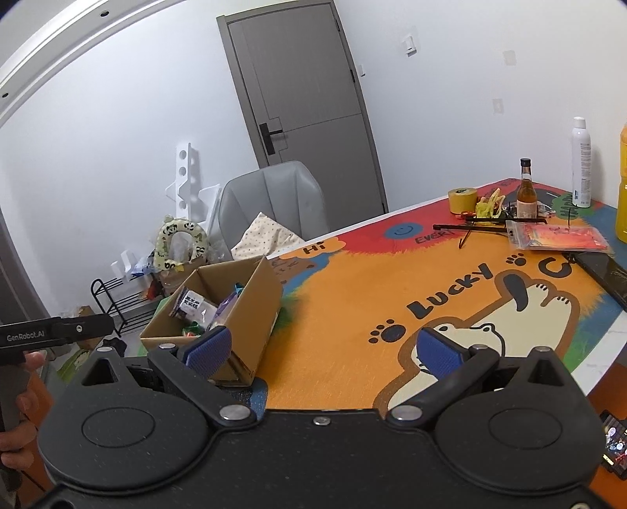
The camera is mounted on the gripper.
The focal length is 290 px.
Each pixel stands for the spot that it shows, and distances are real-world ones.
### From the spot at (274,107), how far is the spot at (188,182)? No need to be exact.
Measured point to point, the spot at (274,107) and the spot at (188,182) are 0.8m apart.

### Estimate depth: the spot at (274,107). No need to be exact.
The range from the camera to the spot at (274,107) is 1.9m.

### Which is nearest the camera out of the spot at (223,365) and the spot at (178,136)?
Comparing the spot at (223,365) and the spot at (178,136), the smaller distance from the camera belongs to the spot at (223,365).

